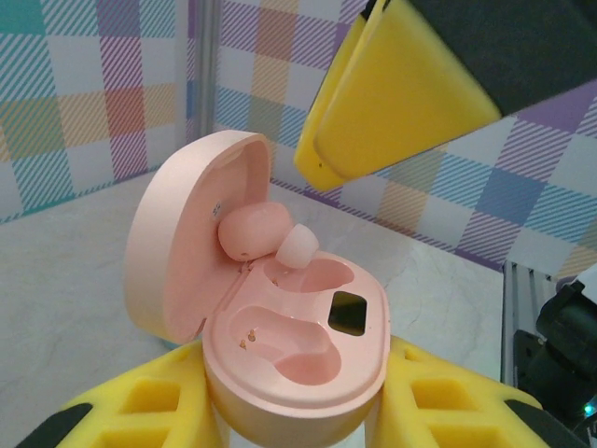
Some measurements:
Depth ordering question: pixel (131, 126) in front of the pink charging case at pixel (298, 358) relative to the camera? No.
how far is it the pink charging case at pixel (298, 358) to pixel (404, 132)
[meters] 0.056 m.
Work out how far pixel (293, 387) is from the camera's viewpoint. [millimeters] 64 mm.
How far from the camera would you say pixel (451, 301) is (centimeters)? 56.4 cm.
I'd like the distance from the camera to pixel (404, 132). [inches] 3.4 in.
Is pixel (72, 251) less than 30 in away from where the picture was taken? Yes.
